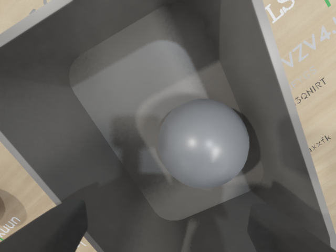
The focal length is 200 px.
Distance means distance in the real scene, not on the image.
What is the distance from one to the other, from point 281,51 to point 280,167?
0.082 m

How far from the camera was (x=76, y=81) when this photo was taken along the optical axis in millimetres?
141

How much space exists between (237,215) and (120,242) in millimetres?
94

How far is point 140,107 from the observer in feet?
0.484

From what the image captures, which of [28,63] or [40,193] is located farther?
[40,193]

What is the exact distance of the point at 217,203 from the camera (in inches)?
6.98

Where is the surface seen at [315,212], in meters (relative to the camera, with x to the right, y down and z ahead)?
(0.075, 0.044, 0.100)

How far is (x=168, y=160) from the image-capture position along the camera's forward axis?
4.36 inches

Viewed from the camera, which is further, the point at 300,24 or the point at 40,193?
the point at 40,193

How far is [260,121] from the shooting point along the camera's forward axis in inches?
4.52

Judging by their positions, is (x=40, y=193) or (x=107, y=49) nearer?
(x=107, y=49)

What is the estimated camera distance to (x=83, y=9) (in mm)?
73

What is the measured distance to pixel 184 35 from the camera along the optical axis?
0.132 m

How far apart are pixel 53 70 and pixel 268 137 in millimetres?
134

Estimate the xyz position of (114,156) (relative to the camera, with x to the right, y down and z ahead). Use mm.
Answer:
(-43, 25, 156)

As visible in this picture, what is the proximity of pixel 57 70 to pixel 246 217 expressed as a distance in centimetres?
17.1

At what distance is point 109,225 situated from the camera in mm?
111
